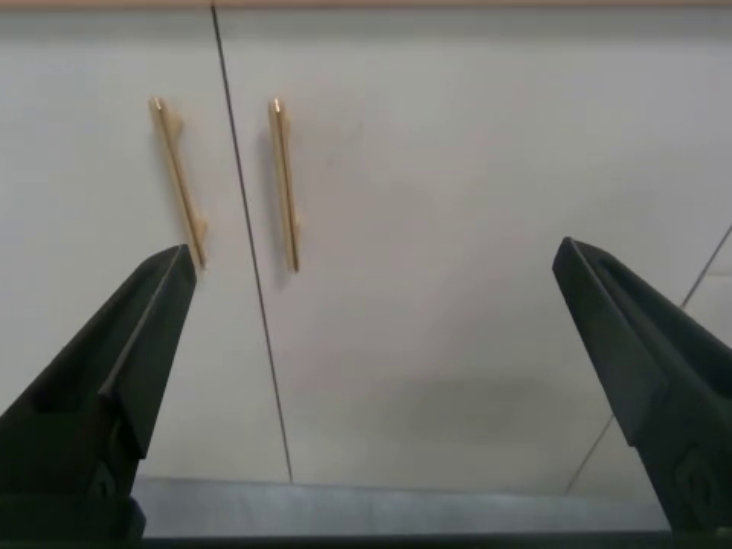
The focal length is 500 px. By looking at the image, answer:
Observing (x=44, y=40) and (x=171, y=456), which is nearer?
(x=44, y=40)

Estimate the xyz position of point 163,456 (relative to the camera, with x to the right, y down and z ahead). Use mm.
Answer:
(-284, 256, 679)

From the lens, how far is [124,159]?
35.1cm

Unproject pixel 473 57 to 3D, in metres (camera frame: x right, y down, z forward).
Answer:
(0.065, -0.132, 0.308)

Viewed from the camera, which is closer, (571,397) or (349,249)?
(349,249)

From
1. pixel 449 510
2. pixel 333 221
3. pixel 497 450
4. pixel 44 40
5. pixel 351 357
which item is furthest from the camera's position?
pixel 449 510

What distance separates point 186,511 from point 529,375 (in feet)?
2.01

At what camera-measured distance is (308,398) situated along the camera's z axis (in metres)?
0.58

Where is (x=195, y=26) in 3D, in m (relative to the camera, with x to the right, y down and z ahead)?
(-0.100, -0.146, 0.289)

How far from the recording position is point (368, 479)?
29.20 inches

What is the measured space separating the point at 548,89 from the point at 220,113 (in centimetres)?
21.4

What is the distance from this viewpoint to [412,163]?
361mm

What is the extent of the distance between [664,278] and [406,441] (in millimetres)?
366

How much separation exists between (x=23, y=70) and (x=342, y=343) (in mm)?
344

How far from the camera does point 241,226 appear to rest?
399 millimetres

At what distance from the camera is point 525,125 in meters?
0.34

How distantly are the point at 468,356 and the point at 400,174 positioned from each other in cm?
23.8

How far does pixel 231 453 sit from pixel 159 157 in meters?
0.47

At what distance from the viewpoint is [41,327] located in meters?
0.48

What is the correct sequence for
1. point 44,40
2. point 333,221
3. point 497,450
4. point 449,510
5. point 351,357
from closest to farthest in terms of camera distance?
point 44,40 < point 333,221 < point 351,357 < point 497,450 < point 449,510

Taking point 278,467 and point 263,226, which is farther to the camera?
point 278,467

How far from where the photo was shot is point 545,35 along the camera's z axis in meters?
0.30

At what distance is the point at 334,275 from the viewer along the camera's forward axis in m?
0.44
